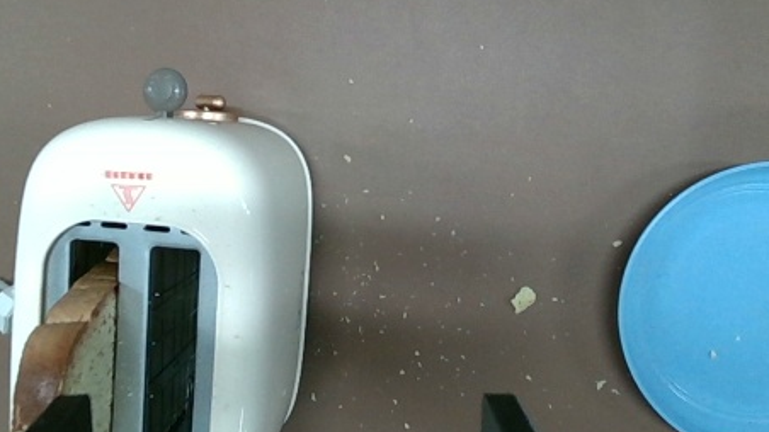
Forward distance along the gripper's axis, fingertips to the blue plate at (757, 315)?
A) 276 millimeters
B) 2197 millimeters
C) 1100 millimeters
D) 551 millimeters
A) 276 millimeters

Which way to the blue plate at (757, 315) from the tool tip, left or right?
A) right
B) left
A) right

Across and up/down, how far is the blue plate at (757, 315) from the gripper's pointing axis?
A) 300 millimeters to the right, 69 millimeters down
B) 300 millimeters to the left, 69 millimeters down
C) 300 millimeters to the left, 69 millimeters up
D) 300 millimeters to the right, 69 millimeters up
A) 300 millimeters to the right, 69 millimeters down

